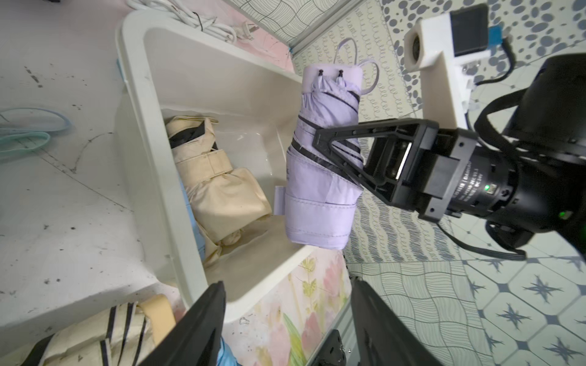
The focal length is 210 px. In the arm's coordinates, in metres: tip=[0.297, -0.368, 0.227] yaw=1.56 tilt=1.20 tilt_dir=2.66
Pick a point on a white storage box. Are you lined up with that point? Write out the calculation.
White storage box: at (188, 74)
Spot straight below the gripper: (137, 298)
Error right in the image ≈ -0.047 m, after correcting for the viewing angle (in raw pixels, the point is right of the landing spot)
Error up in the image ≈ 0.183 m
Image right, in the arm's axes = (cos(yaw), sin(yaw)) = (cos(1.56), sin(1.56)) = (0.011, 1.000)
Image up, in the arm's axes = (-sin(yaw), cos(yaw)) = (-1.000, 0.011)
Move = error right × image right + error up × image up = -0.047 × (0.011, 1.000) + 0.183 × (-1.000, 0.011) = (-0.184, -0.045) m
Target = tip + move = (0.297, -0.368) + (-0.184, -0.045) = (0.113, -0.413) m
Distance to move = √((-0.184)² + (-0.045)²) = 0.189 m
Lined up (within 0.02 m)? 0.189 ≥ 0.02, so no
